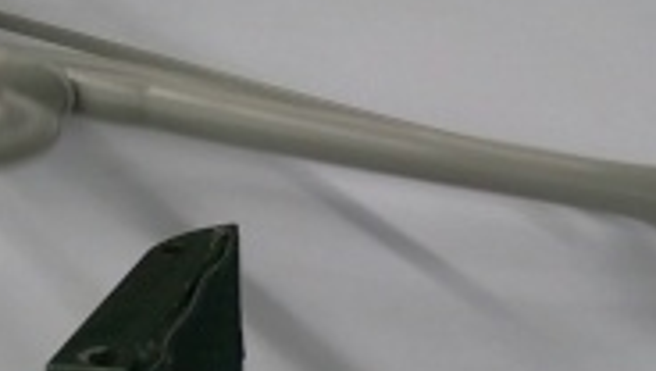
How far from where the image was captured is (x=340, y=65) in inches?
12.57

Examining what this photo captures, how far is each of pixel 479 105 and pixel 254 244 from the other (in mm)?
102

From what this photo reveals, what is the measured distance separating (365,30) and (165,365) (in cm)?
28.2

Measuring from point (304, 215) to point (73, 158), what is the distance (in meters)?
0.096

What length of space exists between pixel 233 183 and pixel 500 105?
103 mm

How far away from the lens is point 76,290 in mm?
249

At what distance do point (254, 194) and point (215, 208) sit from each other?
14 mm

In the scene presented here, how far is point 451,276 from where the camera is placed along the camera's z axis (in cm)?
23.3

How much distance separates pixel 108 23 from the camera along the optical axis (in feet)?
1.197

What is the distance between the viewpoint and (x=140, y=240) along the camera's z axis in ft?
0.858

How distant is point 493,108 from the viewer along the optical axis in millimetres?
289

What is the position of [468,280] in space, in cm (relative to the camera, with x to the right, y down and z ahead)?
(4.3, 2.9, 23.1)

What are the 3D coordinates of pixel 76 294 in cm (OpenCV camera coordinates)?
(-7.8, 3.4, 24.8)

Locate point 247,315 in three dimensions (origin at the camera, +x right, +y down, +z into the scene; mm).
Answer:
(-23, 39, 232)

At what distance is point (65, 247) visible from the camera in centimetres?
26.3

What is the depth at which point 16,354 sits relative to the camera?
0.234m

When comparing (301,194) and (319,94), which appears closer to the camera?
(301,194)

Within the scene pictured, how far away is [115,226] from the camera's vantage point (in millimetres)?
268

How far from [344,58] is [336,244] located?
103 millimetres
